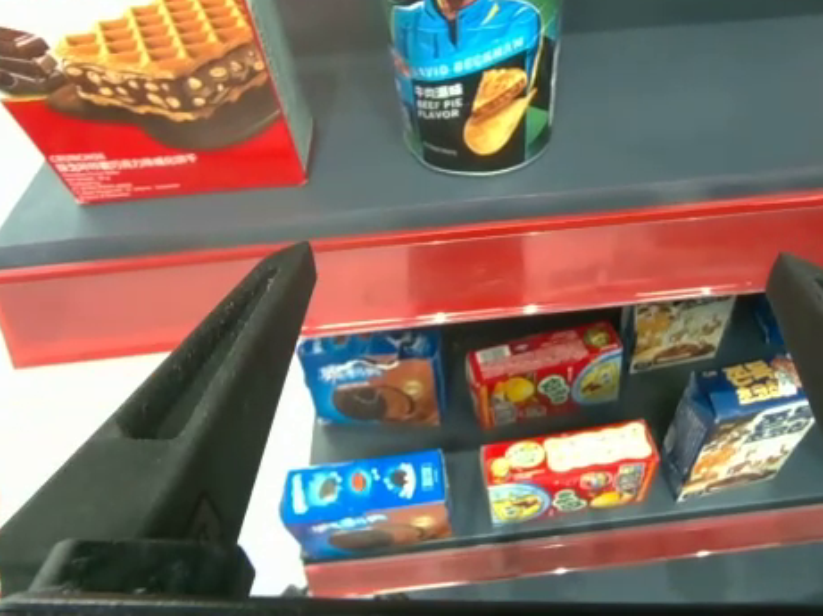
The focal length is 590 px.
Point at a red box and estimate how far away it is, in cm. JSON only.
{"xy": [559, 474], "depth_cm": 47.2}
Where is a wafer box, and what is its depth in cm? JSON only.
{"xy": [140, 61], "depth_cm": 19.1}
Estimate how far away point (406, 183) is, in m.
0.233
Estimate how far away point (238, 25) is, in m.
0.187
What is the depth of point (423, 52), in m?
0.198
